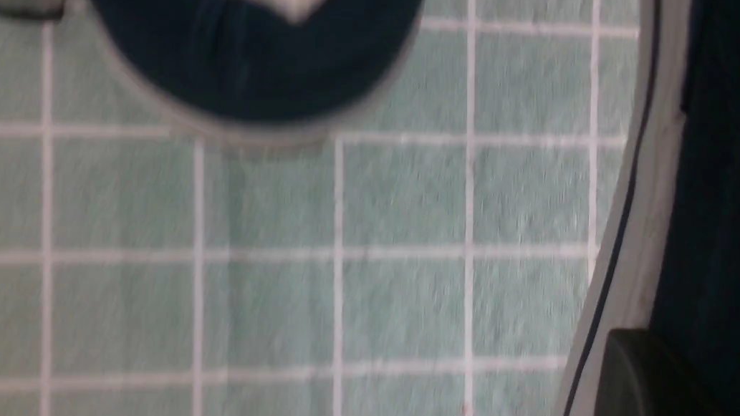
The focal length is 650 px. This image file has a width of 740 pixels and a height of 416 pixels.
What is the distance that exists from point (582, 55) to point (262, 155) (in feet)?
0.41

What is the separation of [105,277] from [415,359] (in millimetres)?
111

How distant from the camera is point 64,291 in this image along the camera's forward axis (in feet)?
0.73

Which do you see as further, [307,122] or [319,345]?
[319,345]

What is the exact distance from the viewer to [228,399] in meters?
0.23

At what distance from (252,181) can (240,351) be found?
0.06m

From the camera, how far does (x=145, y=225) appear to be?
8.84 inches

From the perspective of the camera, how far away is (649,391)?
92mm

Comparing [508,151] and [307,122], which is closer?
[307,122]

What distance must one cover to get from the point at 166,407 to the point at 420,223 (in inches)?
4.26

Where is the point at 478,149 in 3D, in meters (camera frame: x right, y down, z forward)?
(0.040, -0.022, 0.238)

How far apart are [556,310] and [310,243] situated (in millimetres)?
96

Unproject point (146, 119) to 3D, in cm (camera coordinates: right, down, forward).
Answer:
(-7.6, -3.0, 22.5)

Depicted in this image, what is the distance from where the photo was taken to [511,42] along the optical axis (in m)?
0.24

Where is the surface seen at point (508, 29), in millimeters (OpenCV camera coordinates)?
(51, -66, 240)

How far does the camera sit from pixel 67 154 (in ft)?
0.73

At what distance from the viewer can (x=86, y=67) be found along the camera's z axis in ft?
0.73

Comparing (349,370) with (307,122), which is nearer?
(307,122)

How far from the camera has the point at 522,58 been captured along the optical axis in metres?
0.24

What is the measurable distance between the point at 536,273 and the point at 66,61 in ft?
0.59

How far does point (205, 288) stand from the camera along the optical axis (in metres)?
0.23
